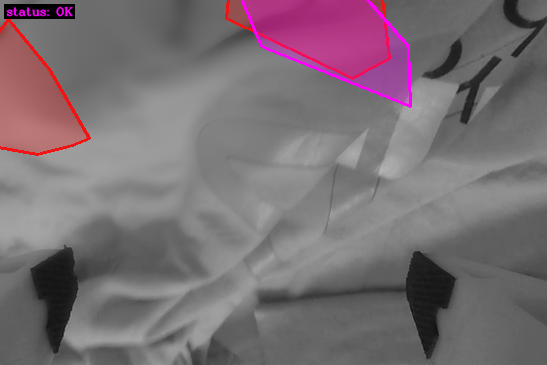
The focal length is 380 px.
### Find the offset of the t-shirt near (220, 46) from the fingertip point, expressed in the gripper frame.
Left: 8 millimetres, up: 38 millimetres, forward: 71 millimetres

